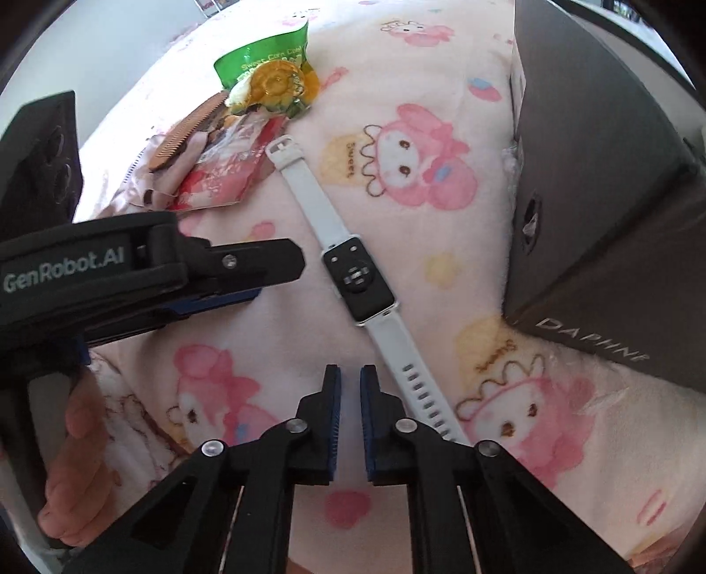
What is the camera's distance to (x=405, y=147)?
0.140 m

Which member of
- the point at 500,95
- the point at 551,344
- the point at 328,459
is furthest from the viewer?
the point at 500,95

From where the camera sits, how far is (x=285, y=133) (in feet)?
0.561

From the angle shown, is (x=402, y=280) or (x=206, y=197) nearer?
(x=402, y=280)

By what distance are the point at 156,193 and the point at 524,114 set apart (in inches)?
9.98

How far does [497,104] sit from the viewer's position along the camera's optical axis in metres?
0.135

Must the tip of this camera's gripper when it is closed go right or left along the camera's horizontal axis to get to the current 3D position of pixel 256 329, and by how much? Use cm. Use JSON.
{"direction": "left", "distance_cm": 4.7}

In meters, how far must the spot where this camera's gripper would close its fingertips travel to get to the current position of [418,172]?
0.114

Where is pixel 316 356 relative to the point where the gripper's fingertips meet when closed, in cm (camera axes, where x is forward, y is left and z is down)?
(-0.7, 1.6, -1.2)

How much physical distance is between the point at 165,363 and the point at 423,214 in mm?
166

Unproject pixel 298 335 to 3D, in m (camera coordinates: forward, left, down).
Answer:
(0.126, 0.024, 0.015)

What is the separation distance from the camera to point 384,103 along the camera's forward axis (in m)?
0.151

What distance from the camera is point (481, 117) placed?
133mm

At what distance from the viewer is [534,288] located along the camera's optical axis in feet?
0.245

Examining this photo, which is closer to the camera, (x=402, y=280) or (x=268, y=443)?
(x=268, y=443)

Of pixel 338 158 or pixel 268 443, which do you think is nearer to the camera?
pixel 268 443

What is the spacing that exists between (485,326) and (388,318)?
1.74 inches

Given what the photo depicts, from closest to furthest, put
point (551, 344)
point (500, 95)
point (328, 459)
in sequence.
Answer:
point (328, 459) < point (551, 344) < point (500, 95)

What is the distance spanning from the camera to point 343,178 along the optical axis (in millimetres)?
147

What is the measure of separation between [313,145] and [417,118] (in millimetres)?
71

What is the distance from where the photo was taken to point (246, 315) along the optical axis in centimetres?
13.3

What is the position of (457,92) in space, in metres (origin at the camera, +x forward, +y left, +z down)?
(0.140, -0.078, -0.151)

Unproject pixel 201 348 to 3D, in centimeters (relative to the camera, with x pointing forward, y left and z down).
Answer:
(12.9, 7.9, 2.5)

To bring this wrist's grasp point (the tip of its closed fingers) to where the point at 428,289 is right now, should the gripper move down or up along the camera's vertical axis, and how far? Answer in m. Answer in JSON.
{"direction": "up", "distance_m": 0.042}

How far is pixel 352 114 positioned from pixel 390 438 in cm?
19.0

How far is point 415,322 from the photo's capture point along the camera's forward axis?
11.7cm

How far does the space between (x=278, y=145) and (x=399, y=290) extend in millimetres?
131
